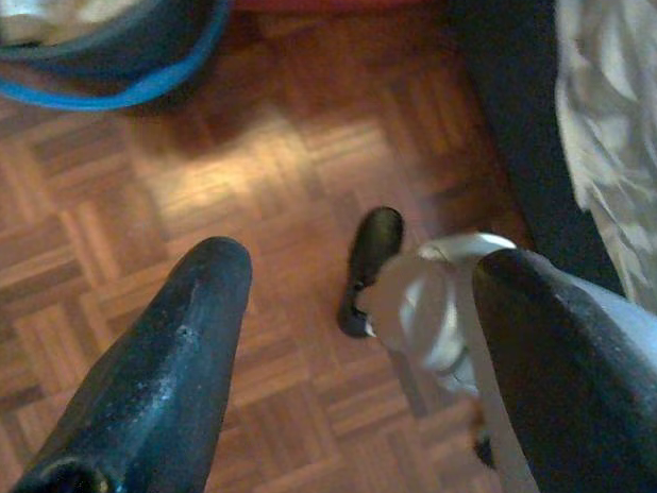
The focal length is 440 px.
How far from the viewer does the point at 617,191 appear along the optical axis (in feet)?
1.286

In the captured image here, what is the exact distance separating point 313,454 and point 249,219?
367mm

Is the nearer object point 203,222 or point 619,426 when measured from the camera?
point 619,426

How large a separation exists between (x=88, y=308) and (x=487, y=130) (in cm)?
63.8

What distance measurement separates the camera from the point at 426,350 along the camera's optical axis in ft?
0.888

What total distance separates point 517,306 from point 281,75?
59.7 centimetres

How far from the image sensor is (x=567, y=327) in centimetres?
6.7

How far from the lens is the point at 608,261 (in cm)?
44.7

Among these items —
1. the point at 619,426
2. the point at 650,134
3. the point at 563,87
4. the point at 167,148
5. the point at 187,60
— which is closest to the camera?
the point at 619,426

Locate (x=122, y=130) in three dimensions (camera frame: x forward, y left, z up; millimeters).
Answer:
(612, 293, 166)

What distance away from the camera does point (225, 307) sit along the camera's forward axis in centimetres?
7.8

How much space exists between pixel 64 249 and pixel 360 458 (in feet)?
1.769

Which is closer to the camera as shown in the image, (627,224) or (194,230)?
(627,224)

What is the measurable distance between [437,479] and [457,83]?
595 mm

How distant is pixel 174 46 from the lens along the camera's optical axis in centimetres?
41.0

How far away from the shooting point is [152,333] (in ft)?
0.208

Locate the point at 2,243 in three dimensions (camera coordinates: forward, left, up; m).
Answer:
(0.625, 0.473, 0.004)

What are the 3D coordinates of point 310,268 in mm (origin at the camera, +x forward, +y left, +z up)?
(633, 25, -33)

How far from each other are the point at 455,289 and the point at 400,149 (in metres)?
0.406

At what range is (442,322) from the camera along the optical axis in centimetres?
25.9

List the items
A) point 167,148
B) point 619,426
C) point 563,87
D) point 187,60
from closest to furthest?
point 619,426
point 563,87
point 187,60
point 167,148

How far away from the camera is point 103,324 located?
63.0 cm

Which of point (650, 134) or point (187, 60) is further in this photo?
point (187, 60)
